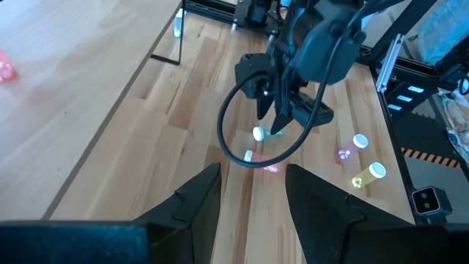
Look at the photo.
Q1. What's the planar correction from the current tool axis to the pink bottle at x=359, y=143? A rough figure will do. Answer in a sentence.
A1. In gripper coordinates, pointing the fingers straight at the pink bottle at x=359, y=143 calls for a shift of 8 in right and 4 in down.

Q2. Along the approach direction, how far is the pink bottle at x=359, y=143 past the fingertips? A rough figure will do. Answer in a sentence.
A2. The pink bottle at x=359, y=143 lies ahead of the gripper tips, along the gripper axis, by 12 in.

